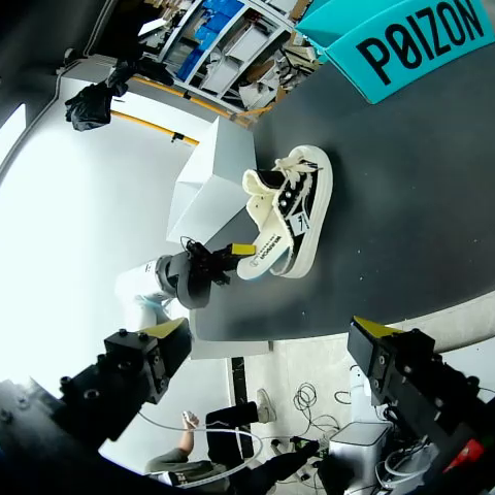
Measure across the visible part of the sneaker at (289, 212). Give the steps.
Real size ~ 13.5 cm
Edges: (248, 210), (325, 215)
Size in pixels = sqrt((325 - 248)**2 + (215 - 210)**2) = 77 px
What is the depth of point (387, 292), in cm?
26.4
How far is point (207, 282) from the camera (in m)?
0.406
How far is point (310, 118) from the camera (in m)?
0.467
